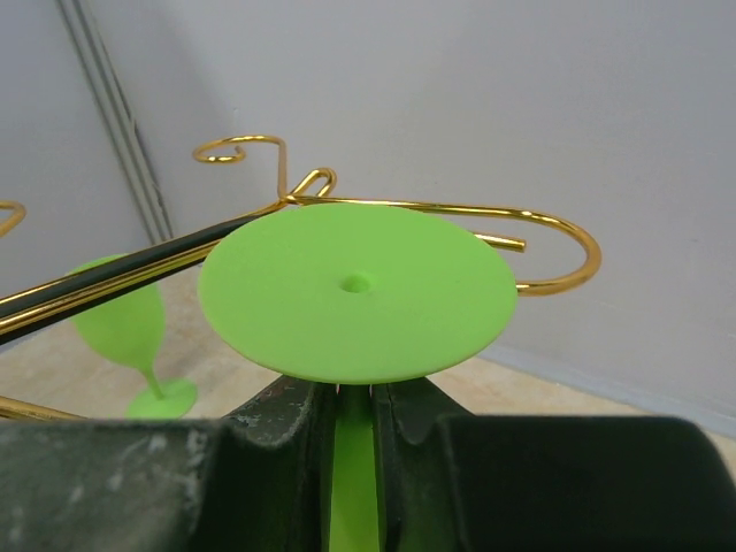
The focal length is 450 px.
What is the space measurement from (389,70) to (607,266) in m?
0.28

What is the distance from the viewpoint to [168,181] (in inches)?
30.35

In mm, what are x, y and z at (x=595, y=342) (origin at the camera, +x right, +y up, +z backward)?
(231, -64, -456)

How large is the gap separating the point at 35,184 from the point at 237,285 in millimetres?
742

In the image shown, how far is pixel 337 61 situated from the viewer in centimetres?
47.6

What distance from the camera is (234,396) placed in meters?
0.50

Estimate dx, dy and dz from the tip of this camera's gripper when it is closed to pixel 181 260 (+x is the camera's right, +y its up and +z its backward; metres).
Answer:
(-0.068, 0.028, -0.023)

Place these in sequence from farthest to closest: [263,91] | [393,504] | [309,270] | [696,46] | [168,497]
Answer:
1. [263,91]
2. [696,46]
3. [309,270]
4. [393,504]
5. [168,497]

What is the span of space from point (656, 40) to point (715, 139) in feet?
0.28

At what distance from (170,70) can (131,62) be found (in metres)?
0.09

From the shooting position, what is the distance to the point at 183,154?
0.71 metres

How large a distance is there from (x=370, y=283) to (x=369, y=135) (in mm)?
419

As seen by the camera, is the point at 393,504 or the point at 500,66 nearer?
the point at 393,504

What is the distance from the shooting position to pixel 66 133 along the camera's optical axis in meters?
0.68

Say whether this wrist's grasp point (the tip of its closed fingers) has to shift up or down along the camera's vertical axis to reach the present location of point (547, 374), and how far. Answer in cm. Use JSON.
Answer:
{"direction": "down", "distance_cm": 8.2}

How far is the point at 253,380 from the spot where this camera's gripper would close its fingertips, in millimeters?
402

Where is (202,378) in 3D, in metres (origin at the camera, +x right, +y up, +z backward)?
(-0.194, -0.117, -0.528)

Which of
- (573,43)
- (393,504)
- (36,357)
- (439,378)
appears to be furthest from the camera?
(36,357)

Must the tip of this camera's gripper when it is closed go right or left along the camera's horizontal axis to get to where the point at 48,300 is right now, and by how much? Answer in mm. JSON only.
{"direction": "left", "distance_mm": 101}

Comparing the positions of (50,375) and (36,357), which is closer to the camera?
(50,375)

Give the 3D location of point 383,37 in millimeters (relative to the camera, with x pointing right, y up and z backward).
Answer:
(15, 235, -434)

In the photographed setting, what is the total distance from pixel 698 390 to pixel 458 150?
32.1 centimetres

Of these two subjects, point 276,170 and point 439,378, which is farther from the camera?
point 276,170

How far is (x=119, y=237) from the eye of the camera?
783mm

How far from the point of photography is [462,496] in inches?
1.30

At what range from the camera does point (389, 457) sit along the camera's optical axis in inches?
2.95

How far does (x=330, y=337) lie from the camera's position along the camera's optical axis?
94mm
